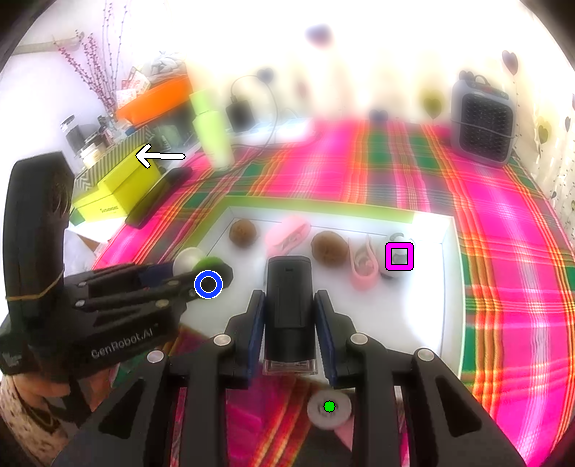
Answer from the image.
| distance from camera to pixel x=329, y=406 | 0.101 meters |
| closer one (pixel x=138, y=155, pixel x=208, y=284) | pixel x=208, y=284 |
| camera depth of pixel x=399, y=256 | 0.159 meters |
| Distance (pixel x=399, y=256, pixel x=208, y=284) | 0.142 meters |
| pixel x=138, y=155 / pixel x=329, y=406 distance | 0.538 meters |
